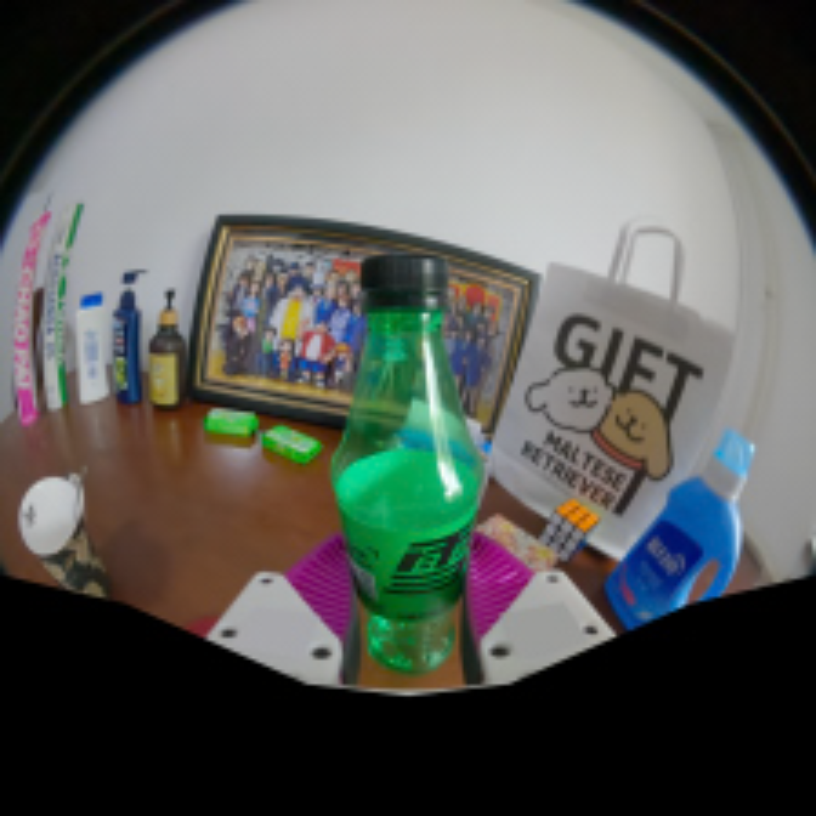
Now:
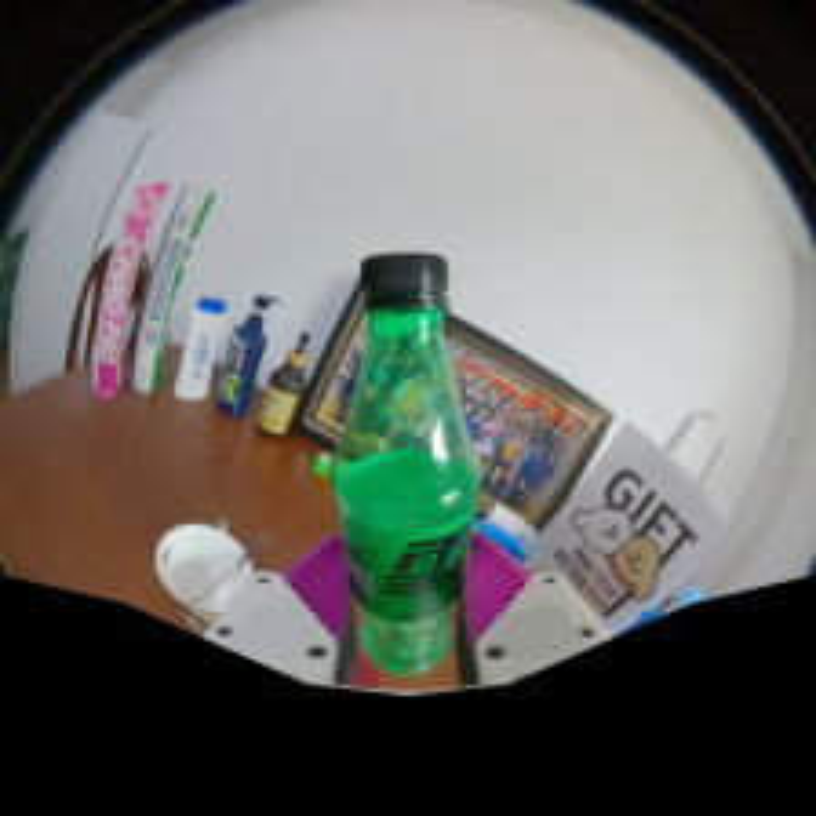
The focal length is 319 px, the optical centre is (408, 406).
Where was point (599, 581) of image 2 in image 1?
[592, 467]
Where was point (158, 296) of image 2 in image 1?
[49, 309]
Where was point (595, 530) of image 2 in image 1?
[561, 403]
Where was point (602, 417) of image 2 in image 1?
[528, 280]
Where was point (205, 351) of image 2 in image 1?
[93, 346]
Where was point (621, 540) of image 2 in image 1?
[600, 406]
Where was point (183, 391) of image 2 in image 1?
[87, 395]
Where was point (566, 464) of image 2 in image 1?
[503, 347]
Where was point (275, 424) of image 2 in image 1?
[164, 394]
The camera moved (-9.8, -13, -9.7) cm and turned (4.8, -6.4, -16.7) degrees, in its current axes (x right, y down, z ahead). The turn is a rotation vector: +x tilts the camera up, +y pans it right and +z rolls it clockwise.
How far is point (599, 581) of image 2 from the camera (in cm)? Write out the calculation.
Match in image 1: (592, 467)
Lens distortion: too large to triangulate
Estimated depth ≈ 43.2 cm
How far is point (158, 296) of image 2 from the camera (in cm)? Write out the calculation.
Match in image 1: (49, 309)
Lens distortion: too large to triangulate
Estimated depth ≈ 39.5 cm
